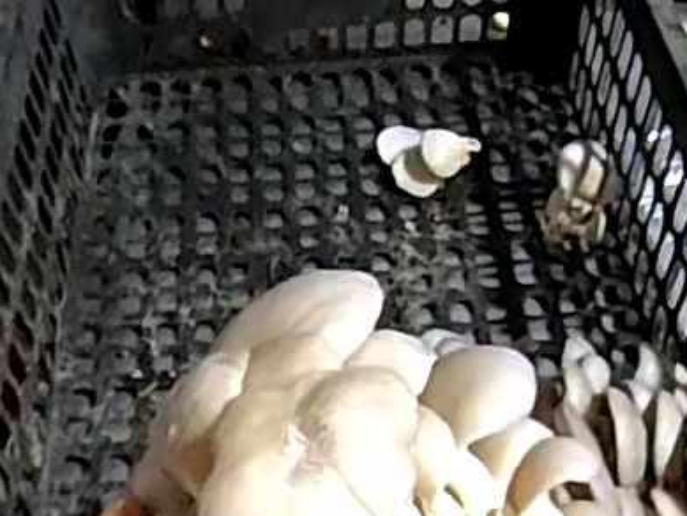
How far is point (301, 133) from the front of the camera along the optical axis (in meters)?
0.76

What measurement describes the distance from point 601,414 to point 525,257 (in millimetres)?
212

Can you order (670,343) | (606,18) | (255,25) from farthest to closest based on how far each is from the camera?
(255,25)
(606,18)
(670,343)

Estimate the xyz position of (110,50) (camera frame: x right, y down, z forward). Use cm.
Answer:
(-17.6, -15.7, 76.2)

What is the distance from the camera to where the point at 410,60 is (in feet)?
2.61

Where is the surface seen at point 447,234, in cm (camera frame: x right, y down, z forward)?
(7.1, -1.6, 68.7)

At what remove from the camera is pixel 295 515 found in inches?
7.12

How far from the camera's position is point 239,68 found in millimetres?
794

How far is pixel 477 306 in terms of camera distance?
2.124ft

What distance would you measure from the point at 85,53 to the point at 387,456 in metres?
0.62

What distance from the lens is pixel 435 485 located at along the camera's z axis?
0.795 feet

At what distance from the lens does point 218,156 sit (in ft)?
2.43

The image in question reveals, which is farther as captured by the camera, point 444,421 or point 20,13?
point 20,13

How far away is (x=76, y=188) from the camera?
692mm

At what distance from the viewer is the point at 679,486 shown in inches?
18.11

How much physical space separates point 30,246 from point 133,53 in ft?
0.80

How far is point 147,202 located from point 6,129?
16.7 centimetres

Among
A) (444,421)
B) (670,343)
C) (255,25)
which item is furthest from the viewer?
(255,25)

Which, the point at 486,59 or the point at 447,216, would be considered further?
the point at 486,59

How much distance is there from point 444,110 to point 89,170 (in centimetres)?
26.8

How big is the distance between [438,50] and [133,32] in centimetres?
23.8

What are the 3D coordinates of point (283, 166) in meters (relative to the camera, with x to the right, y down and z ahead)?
(-0.044, -0.067, 0.735)
